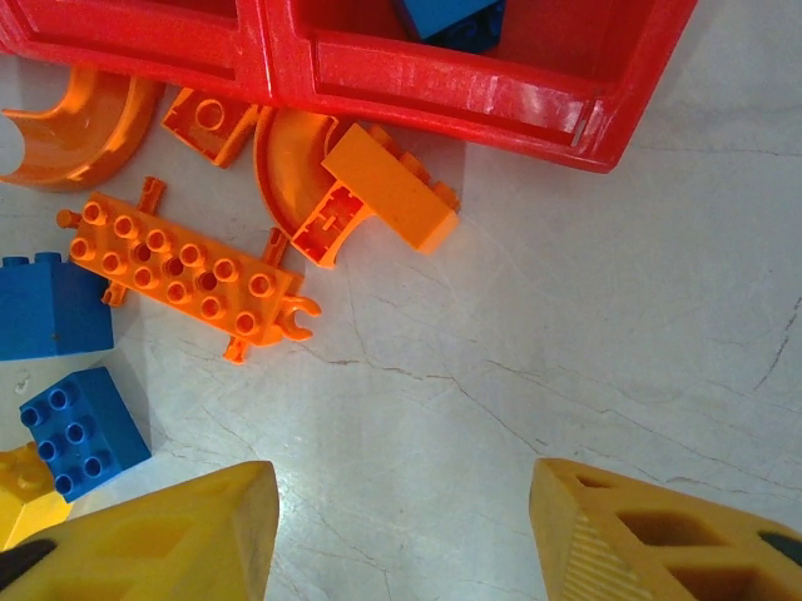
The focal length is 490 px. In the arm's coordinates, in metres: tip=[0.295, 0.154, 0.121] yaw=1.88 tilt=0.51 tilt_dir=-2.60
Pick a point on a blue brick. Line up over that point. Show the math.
Blue brick: pixel (466, 25)
Going straight down, the gripper lands at: (437, 397)
Gap right in the picture ≈ 0.015 m
Gap up in the picture ≈ 0.136 m
Picture right, in the arm's axes = (cos(yaw), sin(yaw)) = (cos(1.88), sin(1.88)) = (-0.304, 0.953)
Picture up, in the arm's axes = (-sin(yaw), cos(yaw)) = (-0.953, -0.304)
Move = gap right × picture right + gap up × picture up = 0.015 × (-0.304, 0.953) + 0.136 × (-0.953, -0.304) = (-0.134, -0.027) m
Target = tip + move = (0.295, 0.154) + (-0.134, -0.027) = (0.161, 0.127) m
Distance to move = √((-0.134)² + (-0.027)²) = 0.137 m
Lined up already (within 0.02 m)? 0.137 ≥ 0.02, so no
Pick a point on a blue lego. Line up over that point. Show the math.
Blue lego: pixel (79, 422)
Going straight down, the gripper lands at: (437, 397)
Gap right in the picture ≈ -0.148 m
Gap up in the picture ≈ -0.008 m
Picture right, in the arm's axes = (cos(yaw), sin(yaw)) = (cos(1.88), sin(1.88)) = (-0.304, 0.953)
Picture up, in the arm's axes = (-sin(yaw), cos(yaw)) = (-0.953, -0.304)
Move = gap right × picture right + gap up × picture up = -0.148 × (-0.304, 0.953) + (-0.008) × (-0.953, -0.304) = (0.053, -0.139) m
Target = tip + move = (0.295, 0.154) + (0.053, -0.139) = (0.348, 0.015) m
Distance to move = √(0.053² + (-0.139)²) = 0.149 m
Lined up already (within 0.02 m)? 0.149 ≥ 0.02, so no
